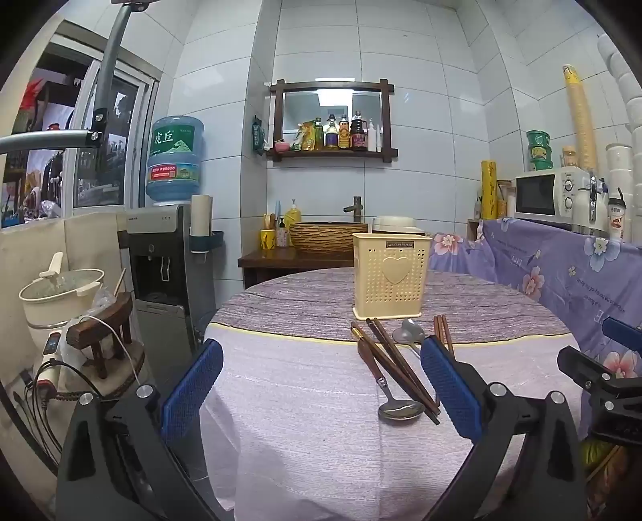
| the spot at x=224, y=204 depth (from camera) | 106.6cm |
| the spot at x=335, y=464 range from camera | 15.7cm |
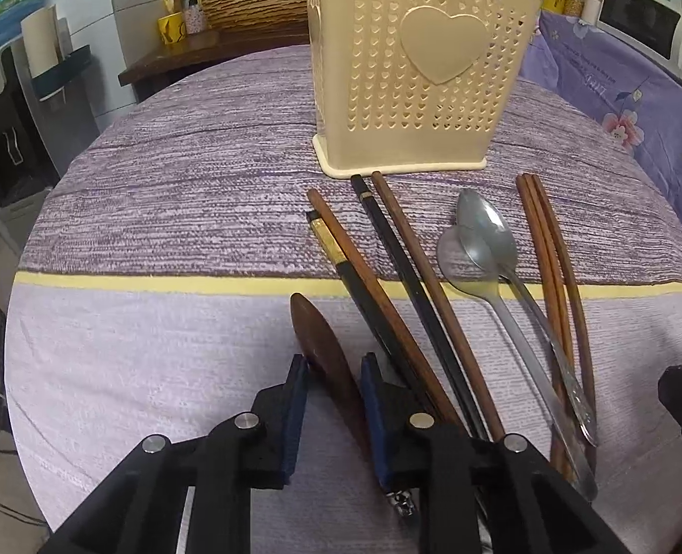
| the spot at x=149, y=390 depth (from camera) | 11.6cm |
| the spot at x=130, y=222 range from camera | 17.7cm |
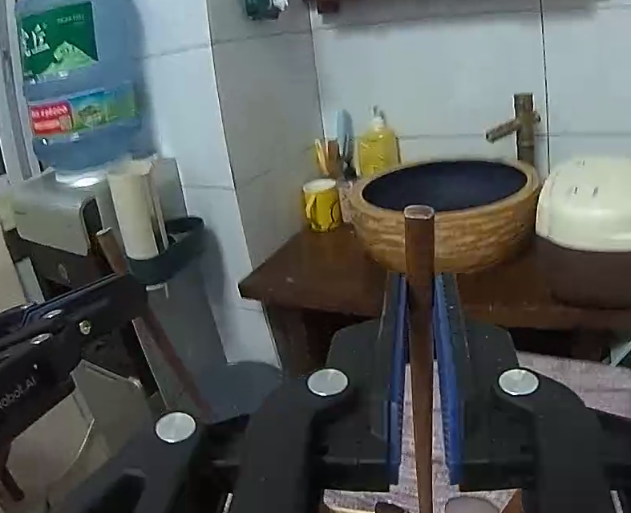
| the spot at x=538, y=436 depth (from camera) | 6.8cm |
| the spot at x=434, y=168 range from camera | 108.7cm |
